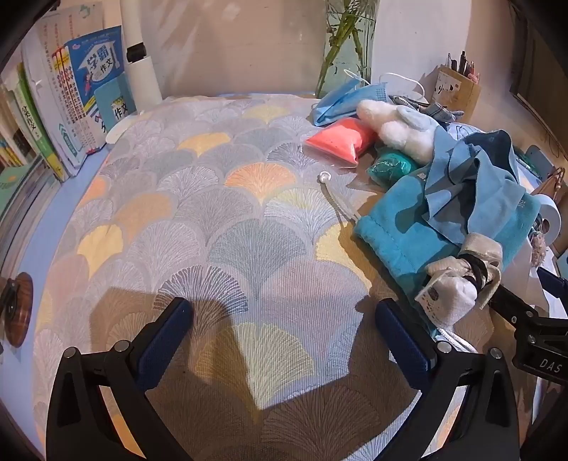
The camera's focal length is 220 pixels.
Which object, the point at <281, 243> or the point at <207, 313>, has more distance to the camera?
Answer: The point at <281, 243>.
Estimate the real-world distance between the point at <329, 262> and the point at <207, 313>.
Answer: 74 mm.
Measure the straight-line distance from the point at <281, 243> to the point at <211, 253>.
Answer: 43 mm.
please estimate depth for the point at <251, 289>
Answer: 115 mm.
